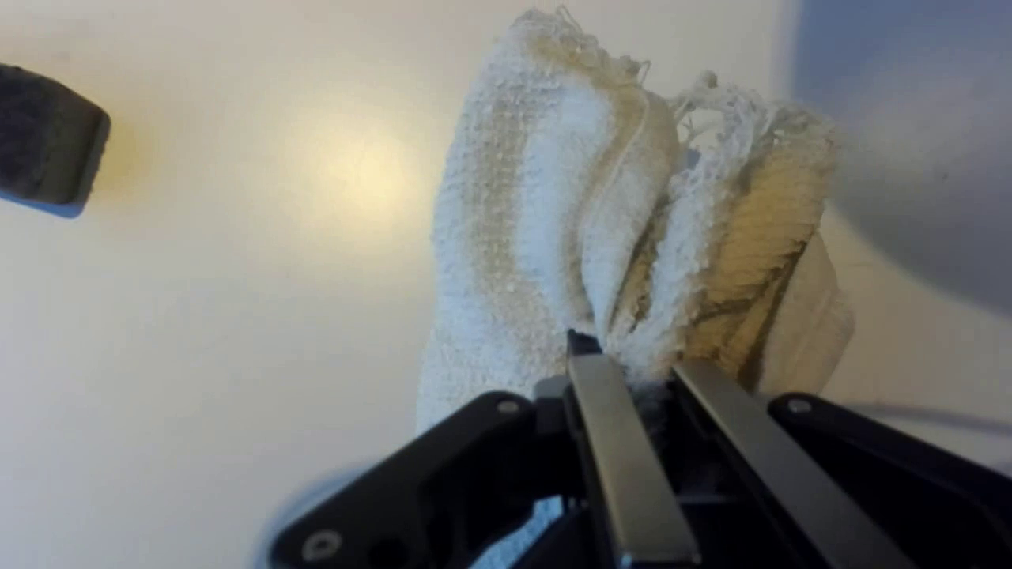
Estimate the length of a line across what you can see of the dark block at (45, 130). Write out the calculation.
Actual size ≈ 5.5 cm
Edges: (22, 204), (60, 83)
Apparent size = √((60 − 22)² + (204 − 83)²) = 127 px
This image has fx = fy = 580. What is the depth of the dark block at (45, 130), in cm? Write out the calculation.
Depth = focal length × actual size ÷ apparent size = 580 × 5.5 ÷ 127 = 25.1 cm
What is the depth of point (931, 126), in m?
0.271
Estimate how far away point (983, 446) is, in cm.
27.4
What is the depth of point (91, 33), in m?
0.269
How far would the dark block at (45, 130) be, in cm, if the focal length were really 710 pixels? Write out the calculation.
Depth = focal length × actual size ÷ apparent size = 710 × 5.5 ÷ 127 = 30.7 cm
